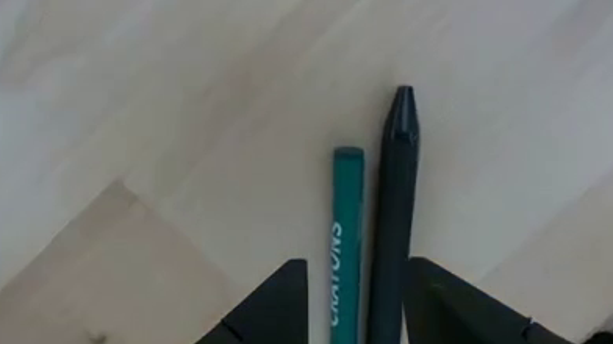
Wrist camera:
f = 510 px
The distance separating the crayon near (x=340, y=279) from the fingertips is 0.033 m.
